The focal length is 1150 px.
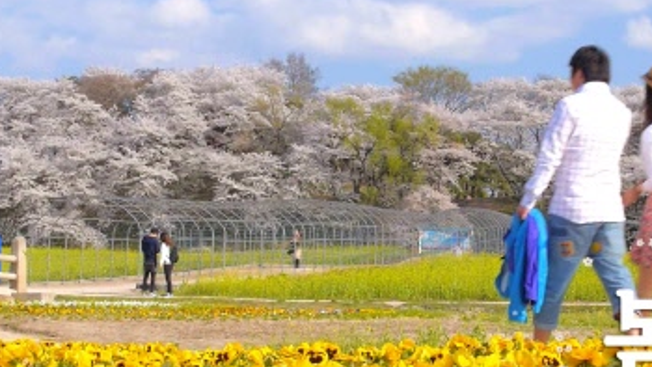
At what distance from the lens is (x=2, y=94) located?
153ft

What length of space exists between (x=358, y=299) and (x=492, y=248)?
2001 cm

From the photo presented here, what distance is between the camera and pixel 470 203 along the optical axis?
160ft

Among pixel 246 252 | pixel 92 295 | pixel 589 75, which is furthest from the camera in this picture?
pixel 246 252

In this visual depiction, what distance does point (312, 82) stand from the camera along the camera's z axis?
172ft

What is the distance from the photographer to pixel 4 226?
134 ft

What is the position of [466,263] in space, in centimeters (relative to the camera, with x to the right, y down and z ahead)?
(269, 153, 2194)

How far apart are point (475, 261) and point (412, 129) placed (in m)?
21.9

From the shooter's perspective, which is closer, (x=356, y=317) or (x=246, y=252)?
(x=356, y=317)

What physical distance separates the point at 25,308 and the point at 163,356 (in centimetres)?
1035

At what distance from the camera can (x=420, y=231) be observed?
32.8 metres

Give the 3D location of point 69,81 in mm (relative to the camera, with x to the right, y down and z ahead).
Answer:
(-10343, -4133, 46685)

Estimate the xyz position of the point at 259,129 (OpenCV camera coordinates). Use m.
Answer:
(-2.63, -2.15, 45.93)

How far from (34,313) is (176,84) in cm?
3276

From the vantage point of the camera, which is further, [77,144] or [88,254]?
[77,144]

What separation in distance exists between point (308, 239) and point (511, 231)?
77.9 feet

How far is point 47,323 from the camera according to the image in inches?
484

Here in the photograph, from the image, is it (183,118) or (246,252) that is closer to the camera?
(246,252)

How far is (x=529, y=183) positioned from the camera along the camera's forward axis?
16.5 ft

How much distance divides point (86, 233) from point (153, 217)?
1258cm

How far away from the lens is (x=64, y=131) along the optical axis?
4355 centimetres

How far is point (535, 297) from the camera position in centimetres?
520

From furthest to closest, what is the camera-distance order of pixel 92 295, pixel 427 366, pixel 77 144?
1. pixel 77 144
2. pixel 92 295
3. pixel 427 366
